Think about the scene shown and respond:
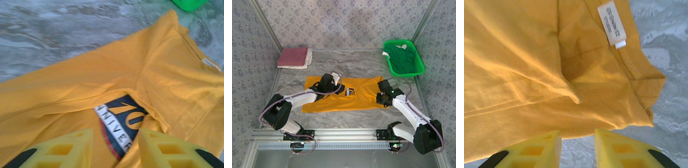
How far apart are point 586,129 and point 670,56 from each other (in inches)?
4.59

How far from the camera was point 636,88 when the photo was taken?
137mm

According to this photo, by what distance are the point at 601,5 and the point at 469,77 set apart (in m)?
0.16

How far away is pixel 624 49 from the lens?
13.6 cm

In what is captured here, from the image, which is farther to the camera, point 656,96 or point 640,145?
point 656,96

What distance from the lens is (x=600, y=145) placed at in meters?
0.08

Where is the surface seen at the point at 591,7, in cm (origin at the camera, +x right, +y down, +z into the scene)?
(1.5, -7.6, 13.4)

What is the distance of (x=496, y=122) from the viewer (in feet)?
0.53

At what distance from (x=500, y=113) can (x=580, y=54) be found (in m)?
0.11

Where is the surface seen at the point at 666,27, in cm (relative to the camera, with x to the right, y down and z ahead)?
(9.1, -5.7, 13.6)

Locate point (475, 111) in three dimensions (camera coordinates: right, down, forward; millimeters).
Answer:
(-122, 32, 163)

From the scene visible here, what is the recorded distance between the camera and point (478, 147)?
17.0 cm

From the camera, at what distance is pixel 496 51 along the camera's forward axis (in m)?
0.13

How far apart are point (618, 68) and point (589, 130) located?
73 mm

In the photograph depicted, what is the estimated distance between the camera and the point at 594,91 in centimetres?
14.1

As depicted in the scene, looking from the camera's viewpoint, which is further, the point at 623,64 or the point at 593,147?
the point at 593,147

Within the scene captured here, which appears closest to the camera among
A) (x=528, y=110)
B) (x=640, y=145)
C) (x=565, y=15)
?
(x=640, y=145)

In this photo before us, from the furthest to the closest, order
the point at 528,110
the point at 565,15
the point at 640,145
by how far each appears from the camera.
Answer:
the point at 528,110 > the point at 565,15 > the point at 640,145

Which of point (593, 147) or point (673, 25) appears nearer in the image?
point (673, 25)

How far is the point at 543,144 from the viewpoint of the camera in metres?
0.07

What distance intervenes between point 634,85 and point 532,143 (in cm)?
10.9

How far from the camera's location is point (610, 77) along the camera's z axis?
0.14 m

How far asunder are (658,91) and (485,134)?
8.03 inches
